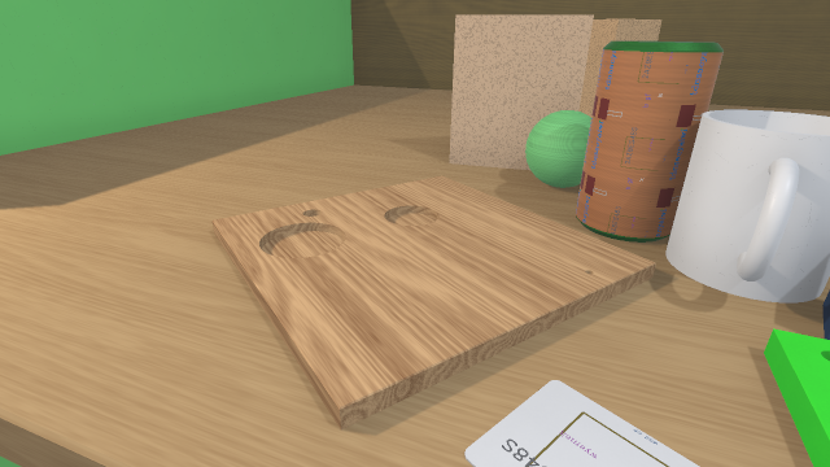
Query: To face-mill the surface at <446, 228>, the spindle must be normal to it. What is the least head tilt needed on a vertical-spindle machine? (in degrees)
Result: 0°.
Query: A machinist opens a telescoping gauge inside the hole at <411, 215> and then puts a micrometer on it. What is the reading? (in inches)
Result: 1.5 inches.
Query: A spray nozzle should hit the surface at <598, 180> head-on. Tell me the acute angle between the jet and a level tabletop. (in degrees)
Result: 0°.
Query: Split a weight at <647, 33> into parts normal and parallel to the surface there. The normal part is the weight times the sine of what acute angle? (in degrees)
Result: 0°.
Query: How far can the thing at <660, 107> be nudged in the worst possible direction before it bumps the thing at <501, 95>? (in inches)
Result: 3.8 inches.
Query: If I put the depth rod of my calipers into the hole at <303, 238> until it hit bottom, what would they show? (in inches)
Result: 0.2 inches.
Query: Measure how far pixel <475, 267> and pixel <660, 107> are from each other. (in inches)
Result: 5.7 inches.
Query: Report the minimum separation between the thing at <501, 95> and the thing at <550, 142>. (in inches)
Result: 0.4 inches.
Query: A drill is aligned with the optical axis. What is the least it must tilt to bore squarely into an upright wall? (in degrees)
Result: 24°.
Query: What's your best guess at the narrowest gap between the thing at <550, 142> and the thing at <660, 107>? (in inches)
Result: 1.0 inches.
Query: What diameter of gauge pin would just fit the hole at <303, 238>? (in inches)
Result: 2.0 inches.
